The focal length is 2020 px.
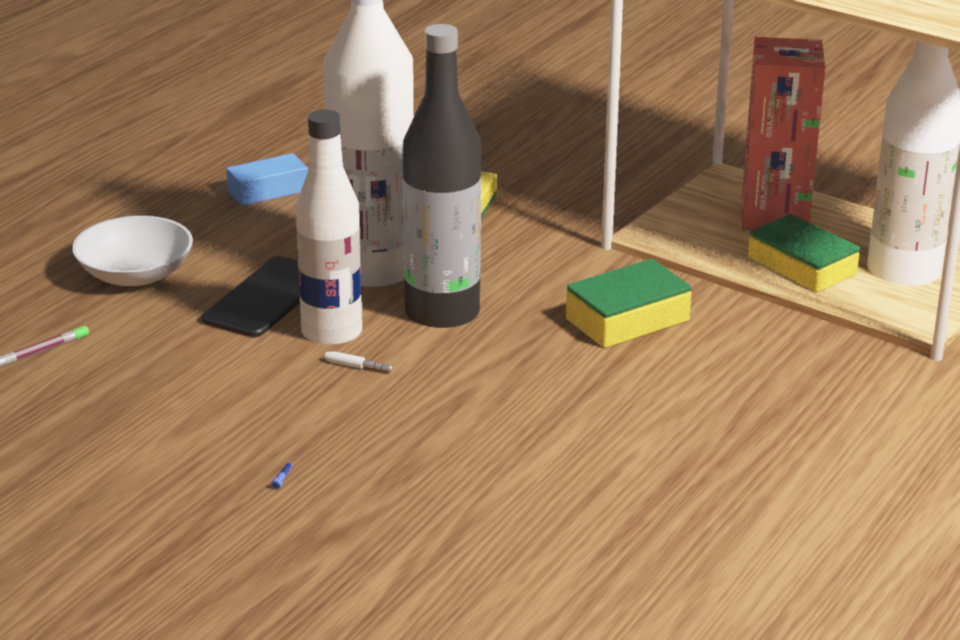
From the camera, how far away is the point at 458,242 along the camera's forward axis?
6.435ft

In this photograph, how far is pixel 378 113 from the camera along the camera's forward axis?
1.98 metres

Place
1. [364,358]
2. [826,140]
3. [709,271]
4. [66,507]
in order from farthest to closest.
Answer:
[826,140]
[709,271]
[364,358]
[66,507]

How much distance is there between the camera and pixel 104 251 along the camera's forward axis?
2115 millimetres

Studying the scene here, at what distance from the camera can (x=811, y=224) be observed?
211.1 centimetres

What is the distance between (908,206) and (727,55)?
321 millimetres

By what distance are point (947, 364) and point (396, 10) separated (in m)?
1.06

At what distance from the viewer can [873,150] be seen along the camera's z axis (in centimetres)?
236.2

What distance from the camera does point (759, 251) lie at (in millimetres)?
2096

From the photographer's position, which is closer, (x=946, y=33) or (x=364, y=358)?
(x=946, y=33)

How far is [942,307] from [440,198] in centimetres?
49.0

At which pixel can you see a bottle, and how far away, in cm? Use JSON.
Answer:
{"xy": [442, 196], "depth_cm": 193.2}

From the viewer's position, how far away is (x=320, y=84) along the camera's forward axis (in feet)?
8.25

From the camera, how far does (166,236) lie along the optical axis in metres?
2.13

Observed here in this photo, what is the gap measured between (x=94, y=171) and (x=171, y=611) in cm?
81.5

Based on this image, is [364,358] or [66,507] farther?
[364,358]

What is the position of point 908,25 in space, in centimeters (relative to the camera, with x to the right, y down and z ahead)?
(39.0, -26.8, 183.9)

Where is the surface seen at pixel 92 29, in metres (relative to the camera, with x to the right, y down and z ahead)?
(-0.511, -0.383, 2.665)
